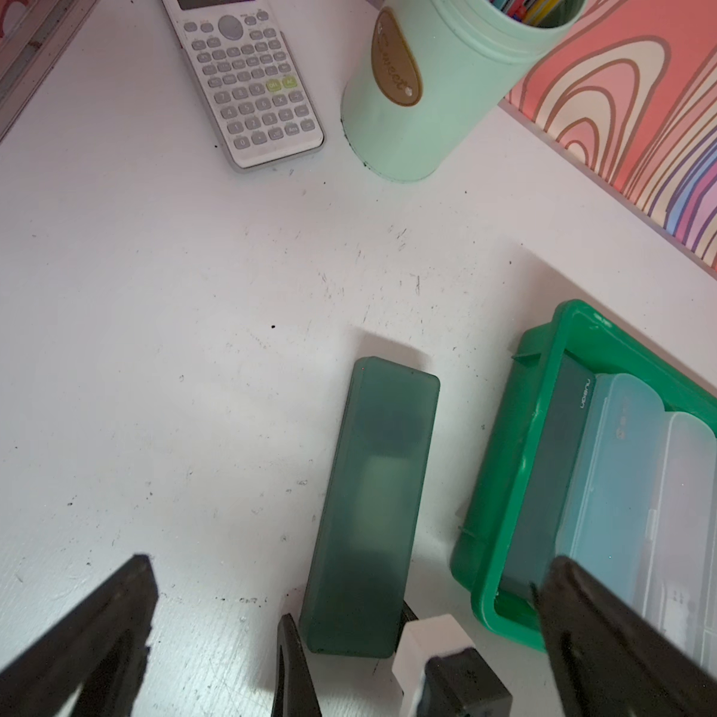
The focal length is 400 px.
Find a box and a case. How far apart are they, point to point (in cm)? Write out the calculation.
Box: at (515, 472), depth ≈ 29.9 cm
Case: at (374, 497), depth ≈ 29.8 cm
Gap across the image ≈ 10.7 cm
Depth gap = 29.9 − 29.8 = 0.1 cm
Distance = √(gap across the image² + depth gap²) = √(10.7² + 0.1²) = 10.7 cm
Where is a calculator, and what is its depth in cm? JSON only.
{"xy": [250, 79], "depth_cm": 31.1}
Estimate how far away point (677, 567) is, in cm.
36.7
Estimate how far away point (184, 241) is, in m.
0.295
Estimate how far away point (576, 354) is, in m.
0.378
